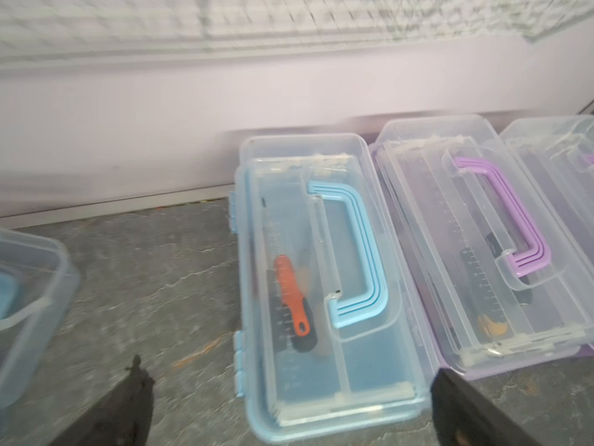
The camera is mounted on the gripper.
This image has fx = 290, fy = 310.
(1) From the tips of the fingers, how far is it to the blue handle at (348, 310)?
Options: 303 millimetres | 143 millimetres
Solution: 143 millimetres
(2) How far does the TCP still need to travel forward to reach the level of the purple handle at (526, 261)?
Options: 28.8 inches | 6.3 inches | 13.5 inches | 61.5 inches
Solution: 6.3 inches
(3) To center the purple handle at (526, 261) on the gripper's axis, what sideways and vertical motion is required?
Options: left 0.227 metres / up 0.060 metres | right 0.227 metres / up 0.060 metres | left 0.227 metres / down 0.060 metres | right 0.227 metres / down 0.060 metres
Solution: right 0.227 metres / down 0.060 metres
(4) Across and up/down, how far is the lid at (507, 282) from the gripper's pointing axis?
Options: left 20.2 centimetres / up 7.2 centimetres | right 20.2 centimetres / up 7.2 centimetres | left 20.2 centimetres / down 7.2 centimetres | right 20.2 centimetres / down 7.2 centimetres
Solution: right 20.2 centimetres / down 7.2 centimetres
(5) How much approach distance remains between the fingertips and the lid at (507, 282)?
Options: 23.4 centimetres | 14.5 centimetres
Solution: 14.5 centimetres
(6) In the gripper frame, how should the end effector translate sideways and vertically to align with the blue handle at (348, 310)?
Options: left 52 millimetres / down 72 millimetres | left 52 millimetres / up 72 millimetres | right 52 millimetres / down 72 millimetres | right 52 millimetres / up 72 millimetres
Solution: right 52 millimetres / down 72 millimetres
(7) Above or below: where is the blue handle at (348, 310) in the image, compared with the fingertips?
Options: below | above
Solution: above
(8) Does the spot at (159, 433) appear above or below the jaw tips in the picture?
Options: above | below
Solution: below
